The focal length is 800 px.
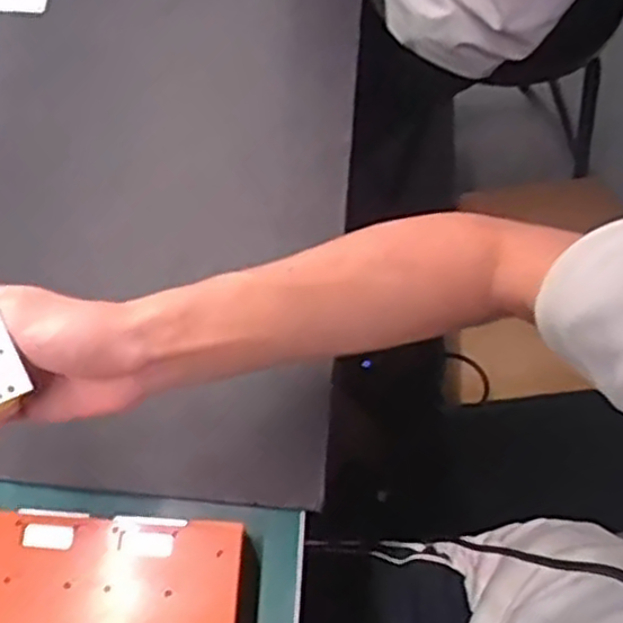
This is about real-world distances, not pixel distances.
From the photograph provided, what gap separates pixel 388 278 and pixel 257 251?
168 millimetres

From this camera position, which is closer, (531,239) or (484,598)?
(531,239)

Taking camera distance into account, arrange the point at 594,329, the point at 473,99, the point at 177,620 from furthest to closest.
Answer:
the point at 473,99 → the point at 177,620 → the point at 594,329

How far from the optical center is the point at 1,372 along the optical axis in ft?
1.19

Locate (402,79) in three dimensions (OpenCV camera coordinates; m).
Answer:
(0.106, -0.272, 0.976)

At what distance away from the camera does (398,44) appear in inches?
37.08

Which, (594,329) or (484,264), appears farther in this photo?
(484,264)

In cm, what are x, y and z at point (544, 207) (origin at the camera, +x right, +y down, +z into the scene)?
(38.4, -17.0, 137.4)

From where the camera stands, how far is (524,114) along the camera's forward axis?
62.12 inches

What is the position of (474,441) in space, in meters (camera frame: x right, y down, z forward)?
(0.197, 0.157, 0.981)

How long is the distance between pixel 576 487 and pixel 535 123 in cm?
86.9

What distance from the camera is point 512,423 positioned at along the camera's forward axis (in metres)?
0.97

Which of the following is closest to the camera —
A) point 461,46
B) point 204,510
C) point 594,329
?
point 594,329

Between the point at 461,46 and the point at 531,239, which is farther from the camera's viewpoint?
the point at 461,46

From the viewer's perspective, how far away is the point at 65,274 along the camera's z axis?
1.983 ft

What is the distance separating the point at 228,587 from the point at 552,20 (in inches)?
28.56

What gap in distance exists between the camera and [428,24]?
3.069ft

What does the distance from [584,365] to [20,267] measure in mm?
407

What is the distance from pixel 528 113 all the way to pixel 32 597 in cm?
136.8

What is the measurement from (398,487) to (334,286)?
0.61m

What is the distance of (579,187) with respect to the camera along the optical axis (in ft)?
4.41

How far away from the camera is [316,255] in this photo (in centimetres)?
45.8

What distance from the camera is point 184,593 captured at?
0.45 metres
